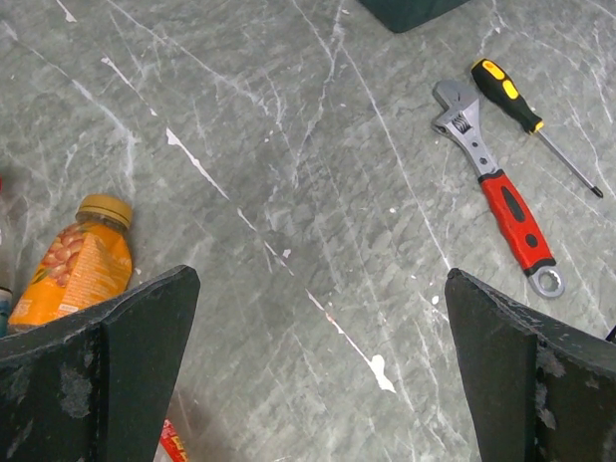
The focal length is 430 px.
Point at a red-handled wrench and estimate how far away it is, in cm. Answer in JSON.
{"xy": [458, 122], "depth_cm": 45.8}
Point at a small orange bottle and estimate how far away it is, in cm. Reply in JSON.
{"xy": [85, 268], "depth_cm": 30.9}
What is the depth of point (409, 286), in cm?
39.6
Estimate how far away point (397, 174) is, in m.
0.439
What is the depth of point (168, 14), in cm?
48.2
